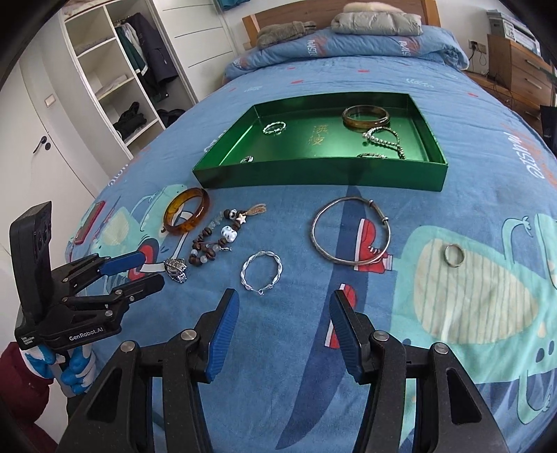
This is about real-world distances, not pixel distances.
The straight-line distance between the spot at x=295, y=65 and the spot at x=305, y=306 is 47.4 inches.
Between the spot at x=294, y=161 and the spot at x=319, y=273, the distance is 4.5 inches.
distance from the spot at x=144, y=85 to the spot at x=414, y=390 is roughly 67.8 inches
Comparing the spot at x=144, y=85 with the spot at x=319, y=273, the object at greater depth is the spot at x=144, y=85.
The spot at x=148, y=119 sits 43.4 inches from the camera.
